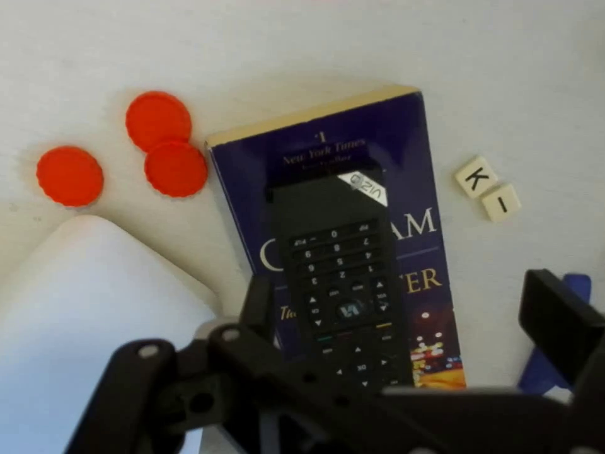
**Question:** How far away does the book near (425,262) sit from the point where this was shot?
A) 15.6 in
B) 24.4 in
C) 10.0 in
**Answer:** C

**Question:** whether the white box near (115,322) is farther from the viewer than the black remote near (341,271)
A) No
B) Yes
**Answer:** A

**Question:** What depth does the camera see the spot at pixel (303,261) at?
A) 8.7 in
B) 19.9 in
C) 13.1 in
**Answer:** A

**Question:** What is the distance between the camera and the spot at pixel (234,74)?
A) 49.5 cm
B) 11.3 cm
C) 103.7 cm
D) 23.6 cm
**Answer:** D

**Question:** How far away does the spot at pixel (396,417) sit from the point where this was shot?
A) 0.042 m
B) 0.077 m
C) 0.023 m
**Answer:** B

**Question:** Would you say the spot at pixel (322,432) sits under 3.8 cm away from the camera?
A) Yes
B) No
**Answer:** B

